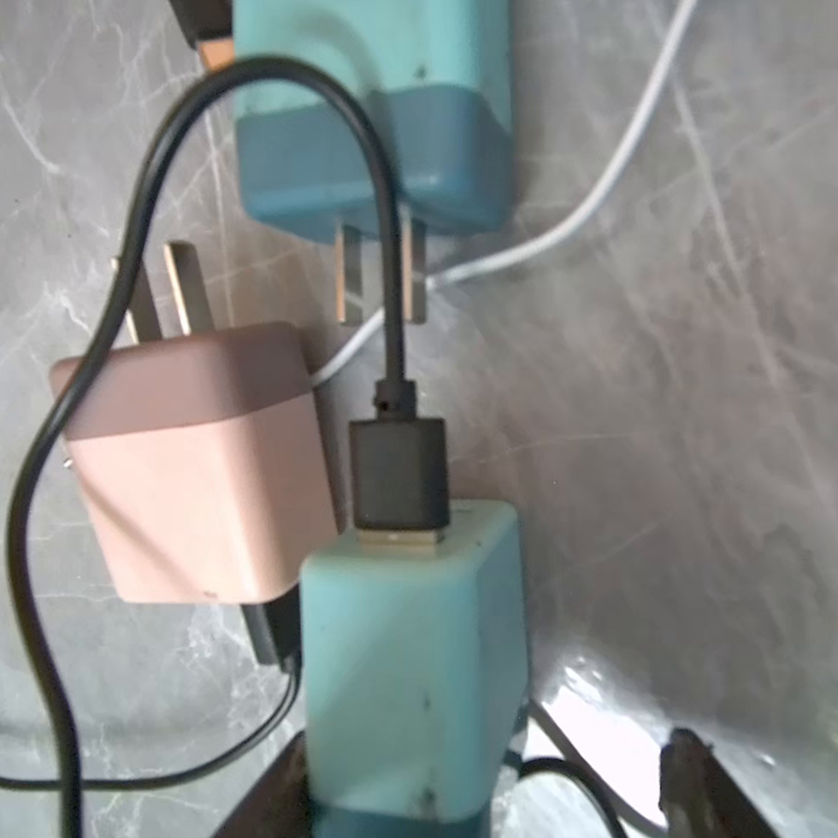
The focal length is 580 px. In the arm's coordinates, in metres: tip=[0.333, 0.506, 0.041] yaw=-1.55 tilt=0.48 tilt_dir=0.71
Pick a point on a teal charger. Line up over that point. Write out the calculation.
Teal charger: pixel (410, 688)
Going straight down, the gripper lands at: (497, 762)
Error right in the image ≈ -0.006 m
Error up in the image ≈ 0.021 m
Image right, in the arm's axes = (cos(yaw), sin(yaw)) = (cos(-1.55), sin(-1.55)) = (0.021, -1.000)
Image up, in the arm's axes = (-sin(yaw), cos(yaw)) = (1.000, 0.021)
Move = error right · image right + error up · image up = -0.006 · (0.021, -1.000) + 0.021 · (1.000, 0.021) = (0.021, 0.006) m
Target = tip + move = (0.333, 0.506) + (0.021, 0.006) = (0.354, 0.512) m
Distance to move = √(0.021² + 0.006²) = 0.022 m
Lined up before the move (within 0.02 m)? 0.022 ≥ 0.02, so no
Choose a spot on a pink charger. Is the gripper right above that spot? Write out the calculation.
Pink charger: pixel (197, 474)
Going straight down, the gripper lands at: (497, 762)
Error right in the image ≈ -0.050 m
Error up in the image ≈ 0.044 m
Image right, in the arm's axes = (cos(yaw), sin(yaw)) = (cos(-1.55), sin(-1.55)) = (0.021, -1.000)
Image up, in the arm's axes = (-sin(yaw), cos(yaw)) = (1.000, 0.021)
Move = error right · image right + error up · image up = -0.050 · (0.021, -1.000) + 0.044 · (1.000, 0.021) = (0.043, 0.051) m
Target = tip + move = (0.333, 0.506) + (0.043, 0.051) = (0.376, 0.557) m
Distance to move = √(0.043² + 0.051²) = 0.067 m
Lined up (within 0.02 m)? 0.067 ≥ 0.02, so no
